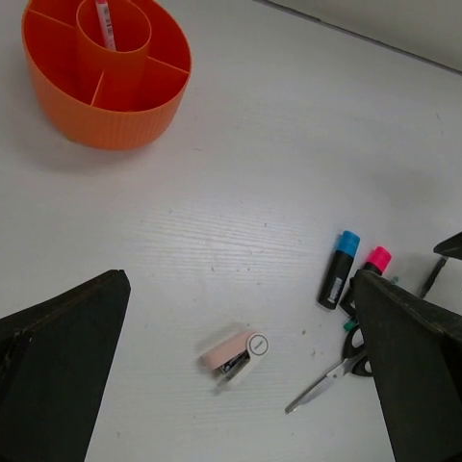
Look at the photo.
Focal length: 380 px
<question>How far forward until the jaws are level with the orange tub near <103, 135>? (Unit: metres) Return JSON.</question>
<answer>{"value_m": 0.221}</answer>
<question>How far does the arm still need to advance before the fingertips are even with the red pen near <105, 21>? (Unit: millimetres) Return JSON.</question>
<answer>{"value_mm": 279}</answer>
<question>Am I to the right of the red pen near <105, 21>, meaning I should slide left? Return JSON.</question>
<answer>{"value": true}</answer>
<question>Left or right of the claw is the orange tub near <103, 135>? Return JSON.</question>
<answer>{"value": "left"}</answer>
